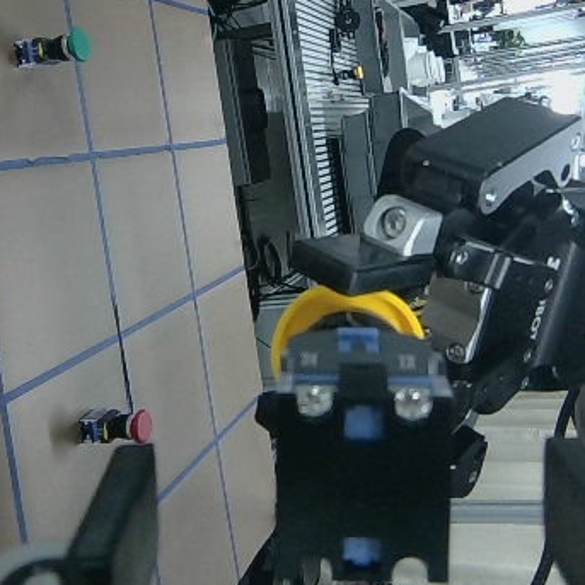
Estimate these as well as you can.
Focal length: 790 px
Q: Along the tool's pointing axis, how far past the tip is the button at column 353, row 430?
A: The button at column 353, row 430 is 5.0 centimetres ahead.
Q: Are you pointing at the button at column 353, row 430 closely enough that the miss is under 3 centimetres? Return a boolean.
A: True
